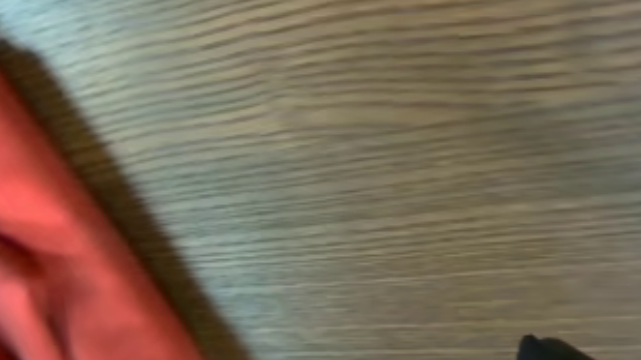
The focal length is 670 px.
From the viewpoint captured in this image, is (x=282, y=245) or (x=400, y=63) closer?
(x=400, y=63)

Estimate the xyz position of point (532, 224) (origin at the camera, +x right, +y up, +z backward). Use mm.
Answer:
(53, -11, -178)

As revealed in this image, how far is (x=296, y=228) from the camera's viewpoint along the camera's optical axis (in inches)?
7.45

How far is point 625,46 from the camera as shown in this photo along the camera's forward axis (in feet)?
0.517

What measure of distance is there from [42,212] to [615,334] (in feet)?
0.510

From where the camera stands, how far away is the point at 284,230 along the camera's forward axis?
7.48 inches

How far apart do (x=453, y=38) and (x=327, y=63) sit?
3.1cm

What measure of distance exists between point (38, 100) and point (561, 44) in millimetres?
140

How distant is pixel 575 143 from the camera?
0.168m

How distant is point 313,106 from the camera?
174mm

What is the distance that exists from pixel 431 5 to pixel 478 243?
64 millimetres

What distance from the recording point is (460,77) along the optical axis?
0.544ft

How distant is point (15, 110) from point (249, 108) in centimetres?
6.4

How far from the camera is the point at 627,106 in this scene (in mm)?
163

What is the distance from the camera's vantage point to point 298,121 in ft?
0.578

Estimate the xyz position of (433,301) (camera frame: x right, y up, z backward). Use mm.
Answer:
(30, -33, -192)

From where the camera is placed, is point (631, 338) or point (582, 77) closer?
point (582, 77)

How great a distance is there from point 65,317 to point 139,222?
0.033m

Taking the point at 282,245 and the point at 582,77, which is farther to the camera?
the point at 282,245

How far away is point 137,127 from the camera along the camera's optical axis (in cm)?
18.4

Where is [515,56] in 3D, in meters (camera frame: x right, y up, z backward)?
(0.046, 0.029, -0.162)
